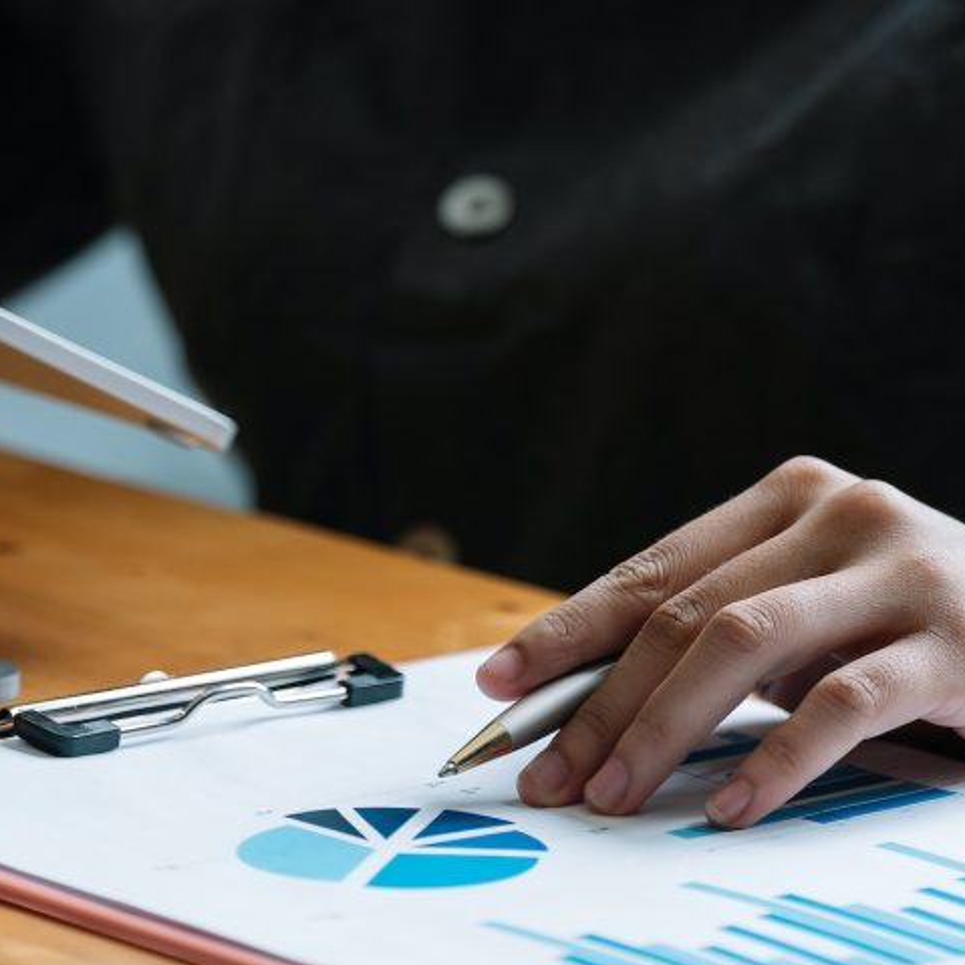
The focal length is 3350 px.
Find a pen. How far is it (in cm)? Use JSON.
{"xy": [528, 718], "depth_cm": 71.9}
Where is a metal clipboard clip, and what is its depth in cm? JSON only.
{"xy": [192, 696], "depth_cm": 75.6}
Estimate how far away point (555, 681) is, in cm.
73.3
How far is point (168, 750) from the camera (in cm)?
73.6
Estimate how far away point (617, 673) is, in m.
0.72
